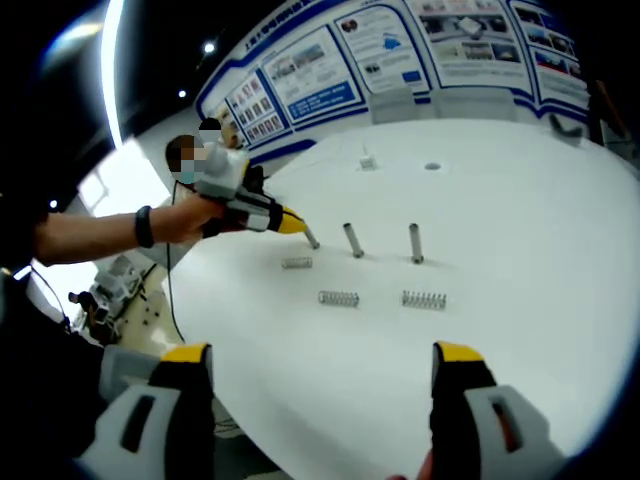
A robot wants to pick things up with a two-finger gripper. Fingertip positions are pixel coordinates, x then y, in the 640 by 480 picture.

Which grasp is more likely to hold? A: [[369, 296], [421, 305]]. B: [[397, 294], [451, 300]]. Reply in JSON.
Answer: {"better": "B", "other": "finger_hits_object"}

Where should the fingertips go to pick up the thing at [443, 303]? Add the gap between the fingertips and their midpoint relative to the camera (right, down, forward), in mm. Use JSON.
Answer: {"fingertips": [[398, 293], [450, 306]], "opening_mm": 65, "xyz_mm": [113, 58, 212]}

